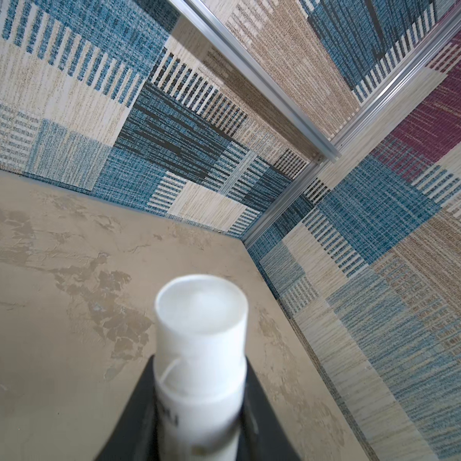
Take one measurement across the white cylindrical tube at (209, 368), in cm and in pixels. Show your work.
Real size ~ 2.4 cm
Endpoints: (153, 367), (246, 369)
Apparent size = sqrt((246 - 153)**2 + (369 - 367)**2) = 93 px
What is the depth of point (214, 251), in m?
0.72
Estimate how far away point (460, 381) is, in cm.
50.6
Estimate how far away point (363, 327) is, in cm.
64.2
